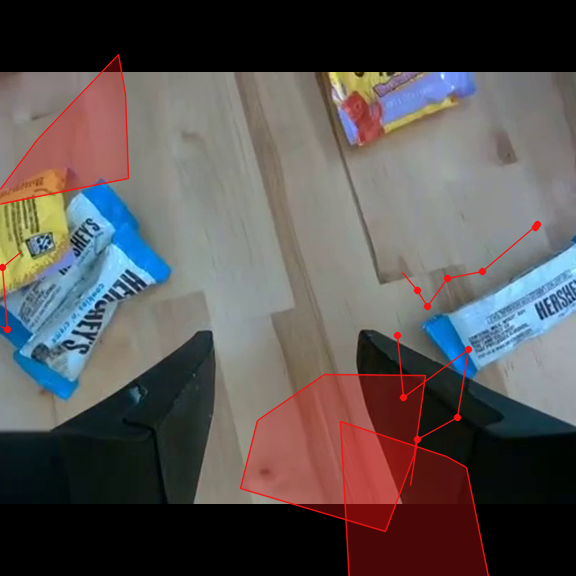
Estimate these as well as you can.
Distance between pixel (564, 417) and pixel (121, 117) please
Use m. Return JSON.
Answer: {"estimate_m": 0.276}
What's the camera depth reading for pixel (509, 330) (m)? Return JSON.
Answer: {"estimate_m": 0.185}
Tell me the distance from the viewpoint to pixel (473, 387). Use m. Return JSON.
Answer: {"estimate_m": 0.077}
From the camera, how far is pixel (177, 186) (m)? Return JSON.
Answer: {"estimate_m": 0.208}
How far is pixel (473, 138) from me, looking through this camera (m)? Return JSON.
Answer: {"estimate_m": 0.212}
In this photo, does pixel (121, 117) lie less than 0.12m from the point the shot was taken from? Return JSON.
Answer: {"estimate": false}
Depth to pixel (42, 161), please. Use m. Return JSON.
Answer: {"estimate_m": 0.210}
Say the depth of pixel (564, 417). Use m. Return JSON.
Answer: {"estimate_m": 0.192}
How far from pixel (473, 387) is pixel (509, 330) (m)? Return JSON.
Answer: {"estimate_m": 0.126}
